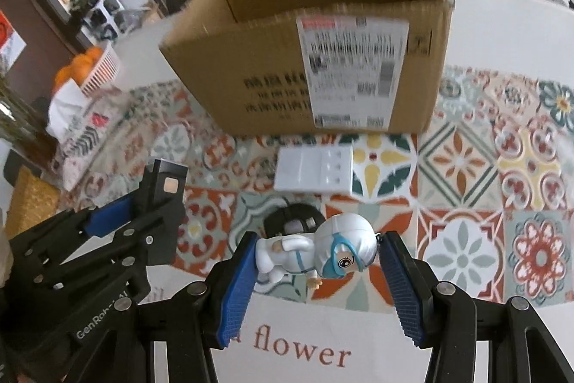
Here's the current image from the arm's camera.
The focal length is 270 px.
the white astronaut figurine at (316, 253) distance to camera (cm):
10.1
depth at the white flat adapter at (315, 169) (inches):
10.1
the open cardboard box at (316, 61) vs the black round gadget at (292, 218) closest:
open cardboard box
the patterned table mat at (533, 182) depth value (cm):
21.7
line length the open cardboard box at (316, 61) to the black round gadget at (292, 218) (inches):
5.2
